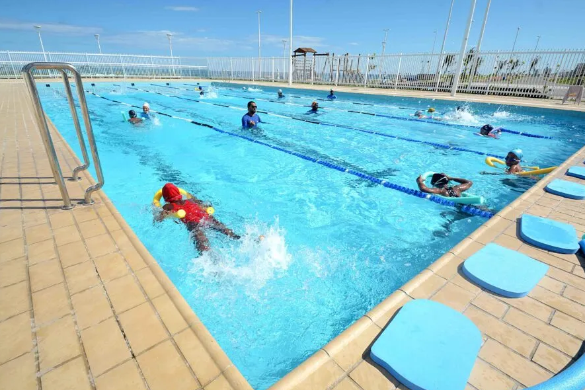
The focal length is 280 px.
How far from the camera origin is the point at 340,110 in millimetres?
14053

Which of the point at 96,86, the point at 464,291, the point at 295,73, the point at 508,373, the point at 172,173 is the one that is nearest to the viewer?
the point at 508,373

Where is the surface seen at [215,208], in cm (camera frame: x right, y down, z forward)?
(-133, 23, 491)

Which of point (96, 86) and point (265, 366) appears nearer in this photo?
point (265, 366)

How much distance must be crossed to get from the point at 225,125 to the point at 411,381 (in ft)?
35.8

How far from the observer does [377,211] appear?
491 cm

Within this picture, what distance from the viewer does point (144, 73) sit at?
2928cm

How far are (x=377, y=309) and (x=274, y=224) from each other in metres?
2.71

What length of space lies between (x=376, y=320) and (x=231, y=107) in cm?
1490

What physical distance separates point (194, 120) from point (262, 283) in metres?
10.6

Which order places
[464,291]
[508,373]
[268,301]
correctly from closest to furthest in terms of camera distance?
[508,373] < [464,291] < [268,301]

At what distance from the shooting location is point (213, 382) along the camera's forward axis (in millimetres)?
1461

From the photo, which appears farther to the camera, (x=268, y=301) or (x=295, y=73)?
(x=295, y=73)

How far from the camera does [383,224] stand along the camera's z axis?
4526 mm

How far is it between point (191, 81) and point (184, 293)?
3145 centimetres

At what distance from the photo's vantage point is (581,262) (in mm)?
2462

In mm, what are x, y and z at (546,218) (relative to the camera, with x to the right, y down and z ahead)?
(2797, 258, 3166)

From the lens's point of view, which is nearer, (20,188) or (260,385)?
(260,385)

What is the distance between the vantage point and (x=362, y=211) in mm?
4916

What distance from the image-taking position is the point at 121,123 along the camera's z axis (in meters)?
10.9

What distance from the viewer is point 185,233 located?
4.01m

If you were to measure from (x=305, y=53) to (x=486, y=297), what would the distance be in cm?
2592

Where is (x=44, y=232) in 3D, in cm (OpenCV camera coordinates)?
(-238, 36, 271)
